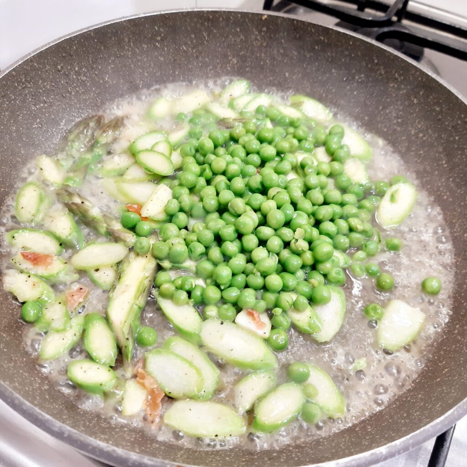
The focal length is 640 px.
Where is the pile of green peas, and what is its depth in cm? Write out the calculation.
Location: (264, 217)
Opposite edges: (123, 222), (396, 238)
Span in the image = sqrt((396 - 123)^2 + (238 - 222)^2) = 273 px
Actual span ≈ 11.6 cm
Distance = focal length * actual span / span in the image = 640 * 11.6 / 273 = 27.2 cm
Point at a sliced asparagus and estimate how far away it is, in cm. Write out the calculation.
Location: (130, 298)
Opposite edges: (123, 357), (139, 256)
Span in the image = sqrt((139 - 123)^2 + (357 - 256)^2) = 102 px
Actual span ≈ 4.0 cm
Distance = focal length * actual span / span in the image = 640 * 4.0 / 102 = 25.1 cm
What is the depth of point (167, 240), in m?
0.265
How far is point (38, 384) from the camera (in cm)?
22.7
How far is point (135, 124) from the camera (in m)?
0.314
